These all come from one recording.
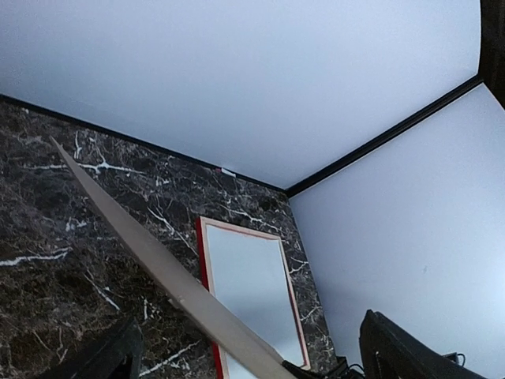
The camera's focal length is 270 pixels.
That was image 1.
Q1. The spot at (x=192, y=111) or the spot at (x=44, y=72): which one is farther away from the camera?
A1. spot at (x=192, y=111)

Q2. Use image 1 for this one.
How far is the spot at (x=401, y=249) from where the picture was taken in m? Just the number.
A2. 0.830

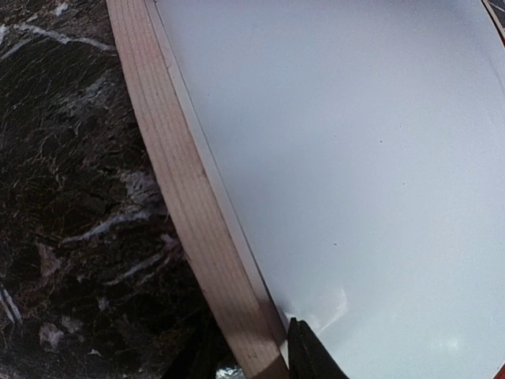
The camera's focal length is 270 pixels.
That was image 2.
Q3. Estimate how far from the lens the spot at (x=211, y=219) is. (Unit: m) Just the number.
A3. 0.090

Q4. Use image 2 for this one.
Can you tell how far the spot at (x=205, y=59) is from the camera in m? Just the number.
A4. 0.104

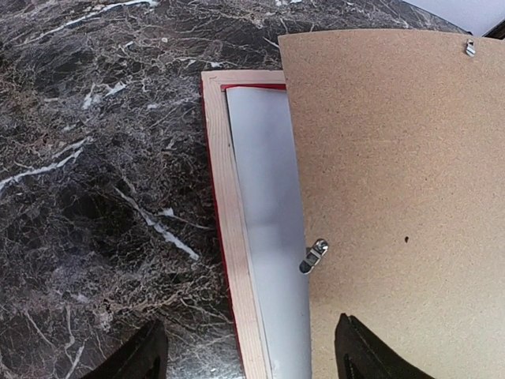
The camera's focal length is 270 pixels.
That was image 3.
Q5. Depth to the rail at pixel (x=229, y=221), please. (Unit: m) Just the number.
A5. 0.195

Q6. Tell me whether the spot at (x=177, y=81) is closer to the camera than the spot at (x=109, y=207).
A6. no

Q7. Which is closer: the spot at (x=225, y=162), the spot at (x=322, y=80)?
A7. spot at (x=322, y=80)

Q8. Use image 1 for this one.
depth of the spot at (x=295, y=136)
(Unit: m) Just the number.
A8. 0.832

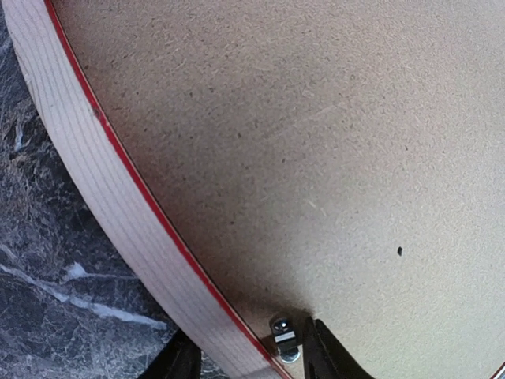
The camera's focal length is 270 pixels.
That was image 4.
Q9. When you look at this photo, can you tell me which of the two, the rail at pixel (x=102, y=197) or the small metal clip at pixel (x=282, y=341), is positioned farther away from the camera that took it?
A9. small metal clip

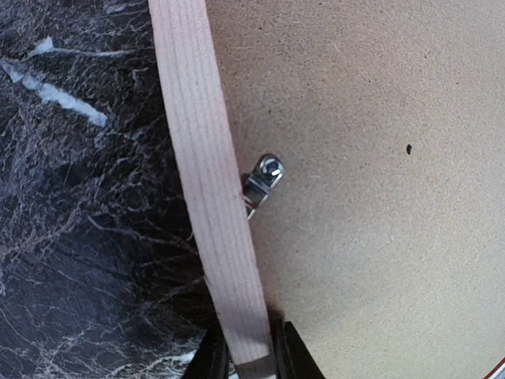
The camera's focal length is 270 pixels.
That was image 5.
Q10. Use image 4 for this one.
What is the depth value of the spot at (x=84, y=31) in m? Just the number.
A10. 0.067

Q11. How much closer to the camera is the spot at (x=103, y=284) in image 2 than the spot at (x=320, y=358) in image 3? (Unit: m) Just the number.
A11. 0.056

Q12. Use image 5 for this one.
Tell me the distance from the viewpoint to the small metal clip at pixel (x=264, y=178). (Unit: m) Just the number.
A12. 0.086

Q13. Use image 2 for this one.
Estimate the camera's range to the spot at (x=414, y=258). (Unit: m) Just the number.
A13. 0.117

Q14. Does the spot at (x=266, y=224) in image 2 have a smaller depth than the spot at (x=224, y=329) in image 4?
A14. no

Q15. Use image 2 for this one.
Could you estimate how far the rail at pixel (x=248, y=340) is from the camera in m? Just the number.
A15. 0.086

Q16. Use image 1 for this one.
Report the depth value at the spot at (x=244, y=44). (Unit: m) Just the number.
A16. 0.495

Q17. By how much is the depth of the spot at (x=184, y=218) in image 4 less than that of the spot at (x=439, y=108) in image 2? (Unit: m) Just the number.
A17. 0.048

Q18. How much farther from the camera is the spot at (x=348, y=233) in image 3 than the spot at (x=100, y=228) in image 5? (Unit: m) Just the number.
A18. 0.068

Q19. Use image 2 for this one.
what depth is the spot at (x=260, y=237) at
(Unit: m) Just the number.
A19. 0.103

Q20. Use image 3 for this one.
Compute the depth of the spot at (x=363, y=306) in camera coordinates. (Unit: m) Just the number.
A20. 0.148

